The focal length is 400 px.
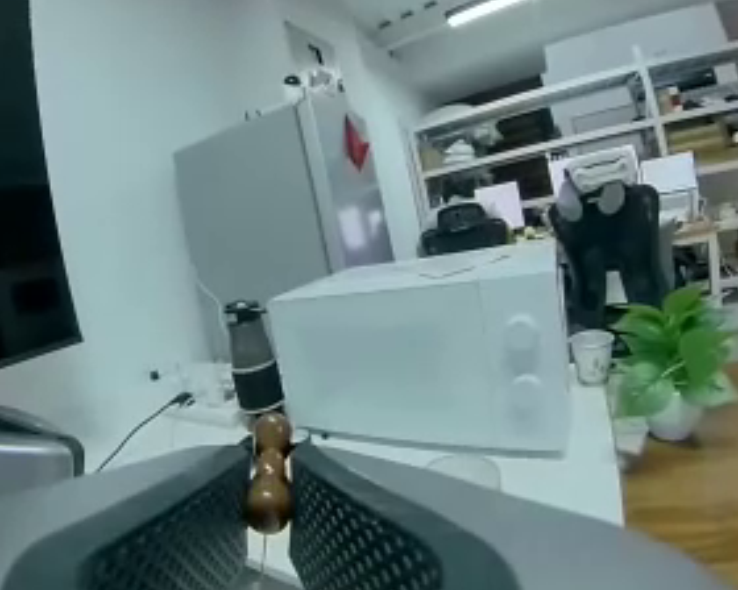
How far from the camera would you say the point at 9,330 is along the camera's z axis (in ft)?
1.581

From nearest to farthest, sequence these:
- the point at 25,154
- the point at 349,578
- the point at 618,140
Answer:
the point at 349,578 < the point at 25,154 < the point at 618,140

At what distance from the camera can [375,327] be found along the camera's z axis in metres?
0.601

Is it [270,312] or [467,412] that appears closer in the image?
[467,412]

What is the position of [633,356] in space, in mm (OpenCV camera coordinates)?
(384, 92, 551)

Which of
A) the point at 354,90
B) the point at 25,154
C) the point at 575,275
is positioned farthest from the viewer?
the point at 354,90

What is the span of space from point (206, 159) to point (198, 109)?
38.6 centimetres

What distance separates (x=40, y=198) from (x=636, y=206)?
2.095m

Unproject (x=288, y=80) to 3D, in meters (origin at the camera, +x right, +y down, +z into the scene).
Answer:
(-0.246, -0.720, 1.201)

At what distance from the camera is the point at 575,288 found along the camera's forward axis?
203.3cm

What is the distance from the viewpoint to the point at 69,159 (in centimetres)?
90.3

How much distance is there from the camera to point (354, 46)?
230.6cm

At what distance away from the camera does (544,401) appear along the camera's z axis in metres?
0.515

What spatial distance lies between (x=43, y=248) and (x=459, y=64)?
13.676ft

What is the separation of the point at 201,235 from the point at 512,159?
9.841 feet

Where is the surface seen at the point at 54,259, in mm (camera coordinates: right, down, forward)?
(-549, -55, 560)

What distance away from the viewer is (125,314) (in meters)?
1.057

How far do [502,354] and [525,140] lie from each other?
5081 mm

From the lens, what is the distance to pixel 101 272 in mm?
992

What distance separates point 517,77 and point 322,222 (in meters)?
4.485

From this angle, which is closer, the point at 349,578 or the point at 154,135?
the point at 349,578

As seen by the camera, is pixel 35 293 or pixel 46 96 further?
pixel 46 96

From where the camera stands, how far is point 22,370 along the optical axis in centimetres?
76.2
